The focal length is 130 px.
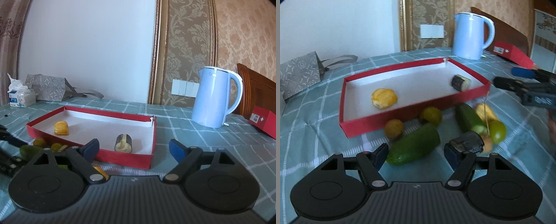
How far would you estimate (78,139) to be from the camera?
0.928ft

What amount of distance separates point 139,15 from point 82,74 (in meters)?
0.57

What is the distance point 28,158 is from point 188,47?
83.4 cm

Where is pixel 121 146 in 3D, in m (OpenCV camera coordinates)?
(-0.024, 0.070, 0.237)

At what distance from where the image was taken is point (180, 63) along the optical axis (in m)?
0.68

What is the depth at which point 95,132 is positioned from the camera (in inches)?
12.83

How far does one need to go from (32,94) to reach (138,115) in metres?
0.52

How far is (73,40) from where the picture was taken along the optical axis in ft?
2.48

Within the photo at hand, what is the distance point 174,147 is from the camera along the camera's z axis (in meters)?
0.12

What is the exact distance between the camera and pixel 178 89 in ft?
2.35

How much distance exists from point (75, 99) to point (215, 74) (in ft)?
2.16

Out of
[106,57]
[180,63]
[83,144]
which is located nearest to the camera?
[83,144]

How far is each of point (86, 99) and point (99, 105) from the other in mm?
123

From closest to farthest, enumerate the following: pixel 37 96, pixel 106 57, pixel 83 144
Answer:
pixel 83 144
pixel 37 96
pixel 106 57

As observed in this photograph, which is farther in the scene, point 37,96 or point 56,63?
point 56,63

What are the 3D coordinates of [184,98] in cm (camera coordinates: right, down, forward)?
(30.1, -6.8, 72.5)

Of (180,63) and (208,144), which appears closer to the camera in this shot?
(208,144)

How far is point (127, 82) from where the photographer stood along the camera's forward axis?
0.82m

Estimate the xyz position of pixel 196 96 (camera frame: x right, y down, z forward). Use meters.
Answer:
(0.264, -0.053, 0.494)

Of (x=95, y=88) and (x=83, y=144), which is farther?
(x=95, y=88)

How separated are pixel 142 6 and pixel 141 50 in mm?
332

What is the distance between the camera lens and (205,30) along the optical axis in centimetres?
60.1

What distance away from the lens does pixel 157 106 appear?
64.8 cm
